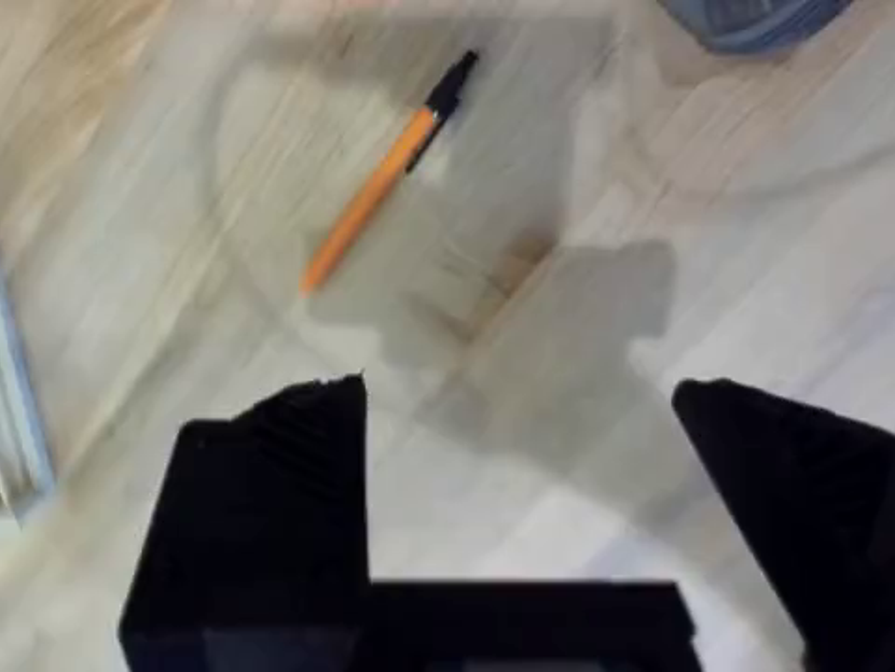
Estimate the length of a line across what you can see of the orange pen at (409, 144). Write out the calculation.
Actual size ≈ 15.0 cm
Opposite edges: (301, 292), (476, 55)
Apparent size = √((476 − 301)² + (292 − 55)²) = 295 px
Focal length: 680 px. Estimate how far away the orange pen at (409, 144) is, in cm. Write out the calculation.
Distance from the camera = focal length × actual size ÷ apparent size = 680 × 15.0 ÷ 295 = 34.6 cm
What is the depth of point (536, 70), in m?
0.33
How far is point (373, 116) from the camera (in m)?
0.35
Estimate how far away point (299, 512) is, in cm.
13.4
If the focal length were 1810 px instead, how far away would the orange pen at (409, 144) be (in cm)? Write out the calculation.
Distance from the camera = focal length × actual size ÷ apparent size = 1810 × 15.0 ÷ 295 = 92.0 cm
